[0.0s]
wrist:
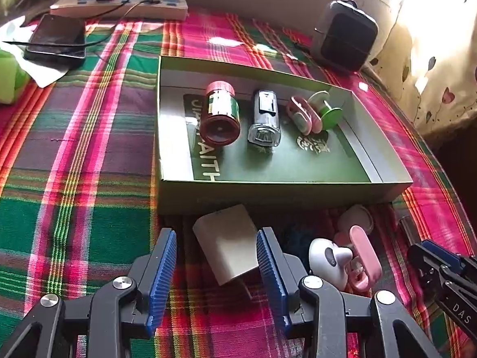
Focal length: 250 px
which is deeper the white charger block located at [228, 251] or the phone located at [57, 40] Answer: phone
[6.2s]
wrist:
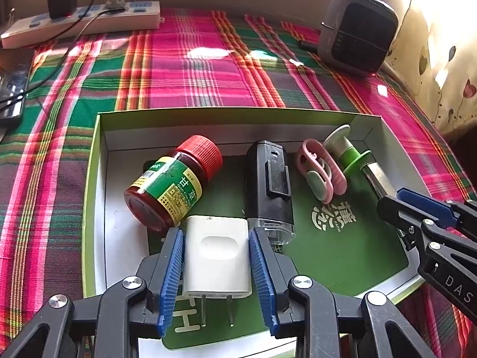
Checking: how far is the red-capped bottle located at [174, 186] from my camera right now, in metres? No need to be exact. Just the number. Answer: 0.12
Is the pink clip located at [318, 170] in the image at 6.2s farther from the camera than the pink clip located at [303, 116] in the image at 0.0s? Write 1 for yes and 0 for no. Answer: 0
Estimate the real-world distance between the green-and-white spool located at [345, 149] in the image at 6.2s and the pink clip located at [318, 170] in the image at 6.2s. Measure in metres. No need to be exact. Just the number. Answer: 0.03
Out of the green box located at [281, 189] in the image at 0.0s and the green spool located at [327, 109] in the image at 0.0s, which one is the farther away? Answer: green spool
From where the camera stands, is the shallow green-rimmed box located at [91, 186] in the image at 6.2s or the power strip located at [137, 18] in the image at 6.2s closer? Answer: shallow green-rimmed box
